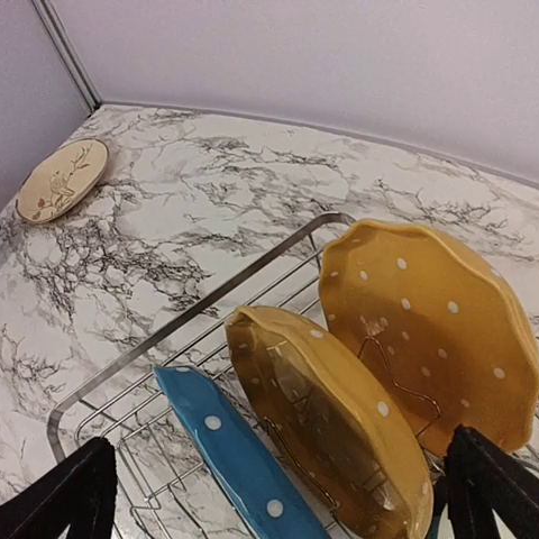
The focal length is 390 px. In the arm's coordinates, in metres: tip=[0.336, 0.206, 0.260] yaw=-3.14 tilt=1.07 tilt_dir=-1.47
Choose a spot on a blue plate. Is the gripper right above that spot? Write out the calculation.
Blue plate: at (245, 468)
Spot straight below the gripper: (324, 489)
Error right in the image ≈ -0.024 m
Error up in the image ≈ 0.004 m
Image right, in the arm's axes = (cos(yaw), sin(yaw)) = (cos(-3.14), sin(-3.14)) = (-1.000, -0.002)
Image up, in the arm's axes = (-sin(yaw), cos(yaw)) = (0.002, -1.000)
Move = error right × image right + error up × image up = -0.024 × (-1.000, -0.002) + 0.004 × (0.002, -1.000) = (0.024, -0.004) m
New position = tip + move = (0.336, 0.206) + (0.024, -0.004) = (0.360, 0.202) m
Length of the move = √(0.024² + (-0.004)²) = 0.024 m
Lined up (within 0.02 m)? 0.024 ≥ 0.02, so no
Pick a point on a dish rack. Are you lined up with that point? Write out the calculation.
Dish rack: at (170, 499)
Spot straight below the gripper: (324, 489)
Error right in the image ≈ -0.146 m
Error up in the image ≈ -0.011 m
Image right, in the arm's axes = (cos(yaw), sin(yaw)) = (cos(-3.14), sin(-3.14)) = (-1.000, -0.002)
Image up, in the arm's axes = (-sin(yaw), cos(yaw)) = (0.002, -1.000)
Move = error right × image right + error up × image up = -0.146 × (-1.000, -0.002) + (-0.011) × (0.002, -1.000) = (0.146, 0.011) m
New position = tip + move = (0.336, 0.206) + (0.146, 0.011) = (0.482, 0.217) m
Length of the move = √(0.146² + 0.011²) = 0.146 m
Lined up (within 0.02 m)? 0.146 ≥ 0.02, so no
